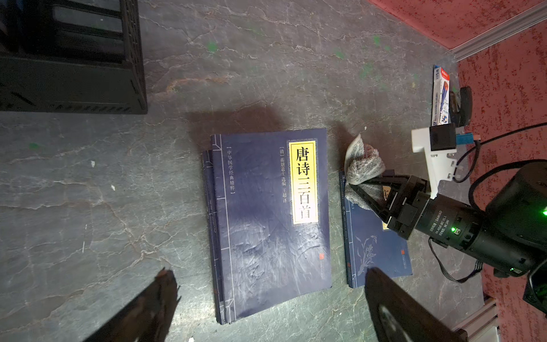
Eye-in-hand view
(1) Exercise: find the lateral displacement from the fingertips to the fluffy grey cloth @ 363,164. Measure in cm. Round it. Format: JSON Positive means right.
Solution: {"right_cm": 15}
(2) Tell me how far the end effector's fingertips are from the dark-blue book @ 268,168. Measure in cm. Round it. Format: JSON
Solution: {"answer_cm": 14}
(3) How much does the wrist need to advance for the fingertips to be even with the fluffy grey cloth @ 363,164 (cm)? Round it. Format: JSON
Solution: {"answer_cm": 21}
